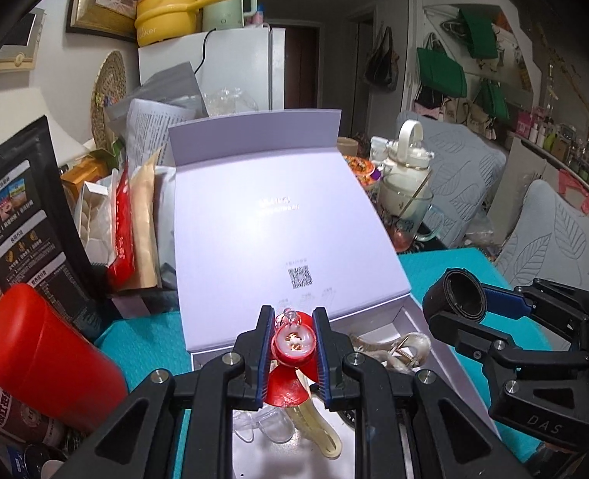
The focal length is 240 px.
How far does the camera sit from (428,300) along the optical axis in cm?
12.7

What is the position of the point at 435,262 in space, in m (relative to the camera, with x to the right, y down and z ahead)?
(0.223, 0.033, 0.325)

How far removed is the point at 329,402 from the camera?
62 millimetres

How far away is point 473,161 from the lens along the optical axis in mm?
488

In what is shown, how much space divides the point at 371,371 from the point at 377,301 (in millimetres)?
152

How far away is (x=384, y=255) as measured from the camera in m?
0.235

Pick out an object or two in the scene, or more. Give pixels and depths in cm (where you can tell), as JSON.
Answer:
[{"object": "cream clip", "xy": [315, 427], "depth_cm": 14.8}, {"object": "black snack bag", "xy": [26, 222]}, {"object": "clear clip", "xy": [265, 427]}, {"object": "red canister", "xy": [41, 357]}]

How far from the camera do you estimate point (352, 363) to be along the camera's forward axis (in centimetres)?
7.3

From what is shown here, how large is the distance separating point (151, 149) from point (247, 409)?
1.198 ft

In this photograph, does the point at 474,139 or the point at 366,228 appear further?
the point at 474,139

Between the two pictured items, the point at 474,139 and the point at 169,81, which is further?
the point at 474,139

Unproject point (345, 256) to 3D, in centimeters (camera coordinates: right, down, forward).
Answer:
(5.0, 1.6, 22.8)

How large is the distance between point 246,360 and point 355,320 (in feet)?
0.520

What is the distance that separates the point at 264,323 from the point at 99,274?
0.229 meters

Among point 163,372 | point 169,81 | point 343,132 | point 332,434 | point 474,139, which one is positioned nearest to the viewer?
point 163,372

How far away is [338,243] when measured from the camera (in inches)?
9.22

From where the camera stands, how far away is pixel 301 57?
9.064ft

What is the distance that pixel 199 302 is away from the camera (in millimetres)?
186
